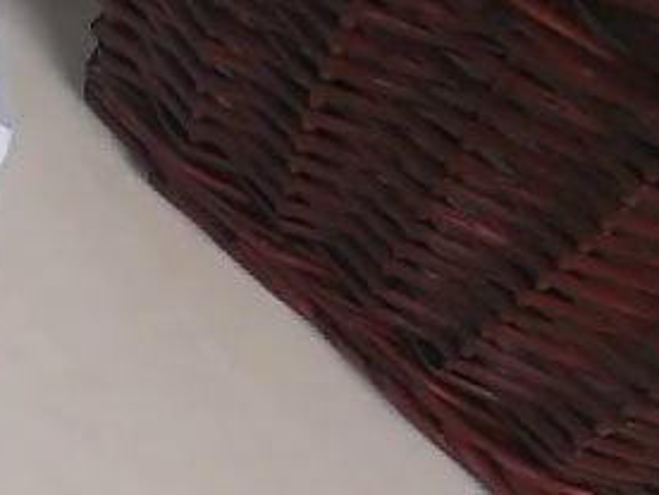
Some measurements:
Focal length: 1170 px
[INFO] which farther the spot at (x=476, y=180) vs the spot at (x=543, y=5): the spot at (x=476, y=180)
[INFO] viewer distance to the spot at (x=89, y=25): 48.0 cm
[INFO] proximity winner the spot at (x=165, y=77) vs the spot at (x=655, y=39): the spot at (x=655, y=39)
